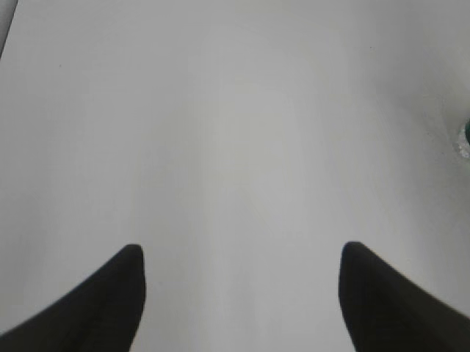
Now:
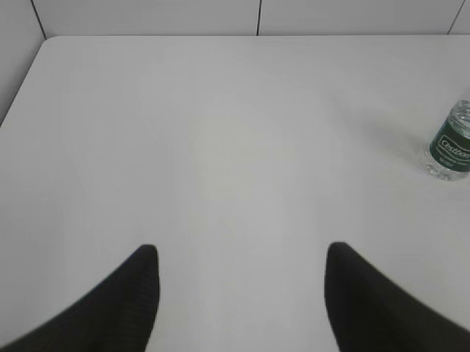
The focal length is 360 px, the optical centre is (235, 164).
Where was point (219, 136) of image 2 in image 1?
[227, 111]
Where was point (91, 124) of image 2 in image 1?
[87, 94]
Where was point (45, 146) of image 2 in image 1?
[40, 123]
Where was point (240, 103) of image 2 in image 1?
[251, 66]
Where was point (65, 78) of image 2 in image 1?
[54, 33]
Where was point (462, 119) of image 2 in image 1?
out of view
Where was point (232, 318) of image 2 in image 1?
[239, 322]
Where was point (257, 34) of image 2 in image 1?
out of view
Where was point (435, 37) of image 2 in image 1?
out of view
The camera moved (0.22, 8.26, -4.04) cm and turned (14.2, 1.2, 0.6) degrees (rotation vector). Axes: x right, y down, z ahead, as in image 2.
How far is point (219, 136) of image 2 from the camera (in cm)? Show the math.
Match in image 1: (227, 111)
Lens distortion: small
With the camera's turn undone = (227, 111) rotated by (-14.2, -1.2, -0.6) degrees = (219, 201)
Shift in y = 201 - 136 = 65 px
Pixels from centre = 201 - 164 = 37 px
Depth = (focal length · move down - pixels from centre · move ahead) / shift = (360 · 8.26 - 37 · (-4.04)) / 65 = (2973.6 - (-149.48)) / 65 = 3123.08 / 65 = 48.0 cm
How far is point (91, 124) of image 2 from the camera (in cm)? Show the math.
Match in image 1: (87, 94)
Lens distortion: small
With the camera's turn undone = (87, 94) rotated by (-14.2, -1.2, -0.6) degrees = (80, 185)
Shift in y = 185 - 124 = 61 px
Pixels from centre = 185 - 164 = 21 px
Depth = (focal length · move down - pixels from centre · move ahead) / shift = (360 · 8.26 - 21 · (-4.04)) / 61 = (2973.6 - (-84.84)) / 61 = 3058.44 / 61 = 50.1 cm
